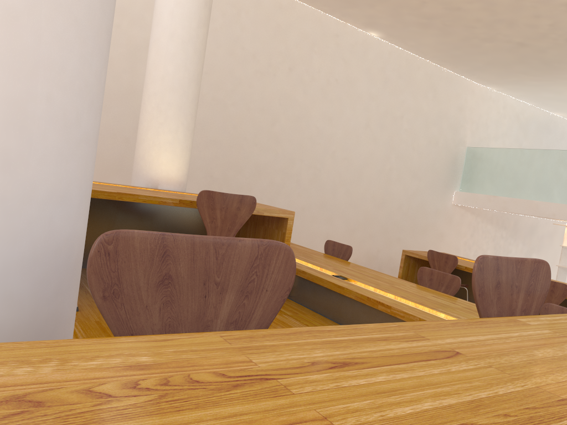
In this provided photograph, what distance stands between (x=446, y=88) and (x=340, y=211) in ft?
9.17

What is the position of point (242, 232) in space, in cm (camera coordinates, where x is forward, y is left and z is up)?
(391, 33, -16)

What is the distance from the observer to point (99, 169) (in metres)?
5.10

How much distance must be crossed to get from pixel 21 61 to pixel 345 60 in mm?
6292

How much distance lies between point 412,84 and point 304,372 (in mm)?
7454

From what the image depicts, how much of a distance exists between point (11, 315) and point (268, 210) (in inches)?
99.1

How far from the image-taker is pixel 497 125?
343 inches

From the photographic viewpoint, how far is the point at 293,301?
3.37m

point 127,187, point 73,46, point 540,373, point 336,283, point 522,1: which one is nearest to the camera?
point 540,373

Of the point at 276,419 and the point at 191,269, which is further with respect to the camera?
the point at 191,269

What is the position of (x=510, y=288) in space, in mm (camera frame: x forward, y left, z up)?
(1413, -653, -219)

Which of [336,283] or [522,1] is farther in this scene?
[522,1]

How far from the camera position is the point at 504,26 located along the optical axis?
19.5 ft

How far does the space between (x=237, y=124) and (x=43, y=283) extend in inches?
204

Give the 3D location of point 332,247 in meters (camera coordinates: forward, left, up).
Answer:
(4.63, -0.46, -0.33)

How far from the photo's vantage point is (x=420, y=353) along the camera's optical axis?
67 cm

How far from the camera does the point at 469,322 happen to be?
0.89 metres

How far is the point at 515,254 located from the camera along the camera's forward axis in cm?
960

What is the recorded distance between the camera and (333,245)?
182 inches

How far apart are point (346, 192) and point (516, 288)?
5.58 meters

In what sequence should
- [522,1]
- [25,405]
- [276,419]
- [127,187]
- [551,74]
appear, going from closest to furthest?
[25,405], [276,419], [127,187], [522,1], [551,74]

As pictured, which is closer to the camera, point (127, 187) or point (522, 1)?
point (127, 187)

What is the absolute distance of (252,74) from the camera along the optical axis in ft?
19.4
